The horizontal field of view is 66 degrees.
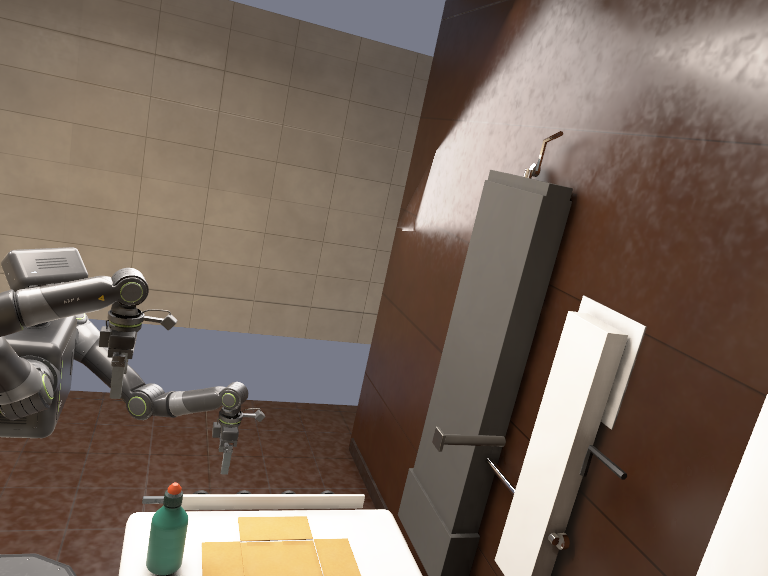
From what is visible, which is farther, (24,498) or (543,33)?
(24,498)

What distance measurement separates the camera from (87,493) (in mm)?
2763

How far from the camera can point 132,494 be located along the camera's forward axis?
2823 mm

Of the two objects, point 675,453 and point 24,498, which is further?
point 24,498

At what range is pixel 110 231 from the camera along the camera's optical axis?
4.629 m

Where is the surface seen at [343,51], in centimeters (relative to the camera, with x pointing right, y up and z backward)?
(-32.4, 189.3, -476.1)

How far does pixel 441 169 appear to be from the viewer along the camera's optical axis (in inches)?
113.41

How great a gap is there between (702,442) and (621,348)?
12.59 inches

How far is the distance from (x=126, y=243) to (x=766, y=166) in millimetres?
4445

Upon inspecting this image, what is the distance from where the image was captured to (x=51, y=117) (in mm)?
4291

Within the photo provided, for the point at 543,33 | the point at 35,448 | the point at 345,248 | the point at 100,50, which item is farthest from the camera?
the point at 345,248

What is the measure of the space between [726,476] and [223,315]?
4.356m

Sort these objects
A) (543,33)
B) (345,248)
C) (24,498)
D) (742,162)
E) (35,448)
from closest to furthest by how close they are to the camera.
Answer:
(742,162), (543,33), (24,498), (35,448), (345,248)

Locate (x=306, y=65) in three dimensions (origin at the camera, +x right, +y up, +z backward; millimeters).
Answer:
(-613, 1761, -4708)

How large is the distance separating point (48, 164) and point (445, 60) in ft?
10.194

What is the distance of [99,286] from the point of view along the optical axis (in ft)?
3.821

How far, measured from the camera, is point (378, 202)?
5.214m

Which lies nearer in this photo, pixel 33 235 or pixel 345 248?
pixel 33 235

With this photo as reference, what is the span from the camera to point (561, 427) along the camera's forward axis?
5.561 ft

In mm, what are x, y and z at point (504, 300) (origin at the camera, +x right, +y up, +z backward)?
(402, -42, -1984)

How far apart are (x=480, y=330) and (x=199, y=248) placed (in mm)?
3358

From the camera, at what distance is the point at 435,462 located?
2.312 m

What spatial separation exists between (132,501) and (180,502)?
176.1cm
